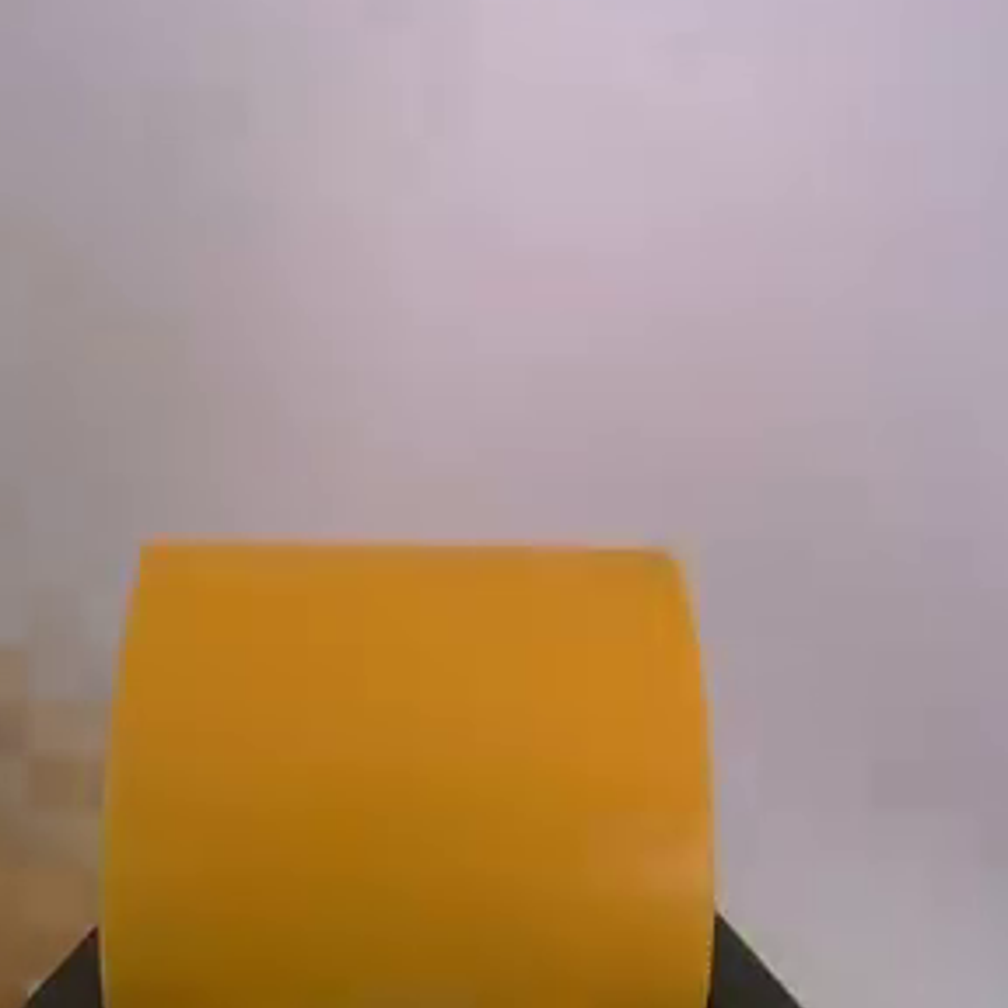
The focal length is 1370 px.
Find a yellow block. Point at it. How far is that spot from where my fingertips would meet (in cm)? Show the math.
Where the fingertips would meet: pixel (401, 985), depth ≈ 9.5 cm
Yellow block: pixel (407, 929), depth ≈ 7.2 cm
Ahead = object depth − fingertip depth = 7.2 − 9.5 = -2.3 cm
Right of the fingertips ≈ 0.0 cm
Down from the fingertips ≈ -1.1 cm
Total distance = √(ahead² + right² + down²) = √((-2.3)² + 0.0² + (-1.1)²) = 2.5 cm
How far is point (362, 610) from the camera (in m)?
0.080
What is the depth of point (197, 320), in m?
0.170
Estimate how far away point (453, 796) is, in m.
0.073
